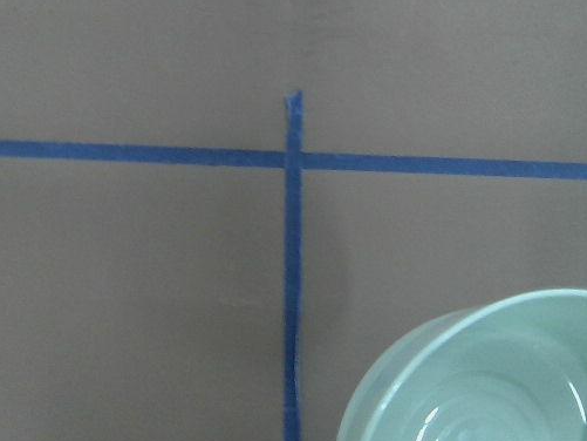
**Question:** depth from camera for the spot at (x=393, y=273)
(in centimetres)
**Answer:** 31.7 cm, roughly.

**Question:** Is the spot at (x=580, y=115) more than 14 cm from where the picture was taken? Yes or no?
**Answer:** Yes.

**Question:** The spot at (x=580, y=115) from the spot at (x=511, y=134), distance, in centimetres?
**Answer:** Somewhere around 4.4 cm.

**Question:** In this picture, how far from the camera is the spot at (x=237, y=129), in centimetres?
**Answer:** Estimated at 32.5 cm.

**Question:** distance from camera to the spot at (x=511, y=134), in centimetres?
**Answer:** Roughly 32.5 cm.

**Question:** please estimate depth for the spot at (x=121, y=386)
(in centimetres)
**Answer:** Estimated at 31.0 cm.

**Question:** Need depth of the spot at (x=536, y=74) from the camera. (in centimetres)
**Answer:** Approximately 32.9 cm.

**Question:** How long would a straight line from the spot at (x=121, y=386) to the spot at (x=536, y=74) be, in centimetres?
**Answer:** About 30.6 cm, straight-line.

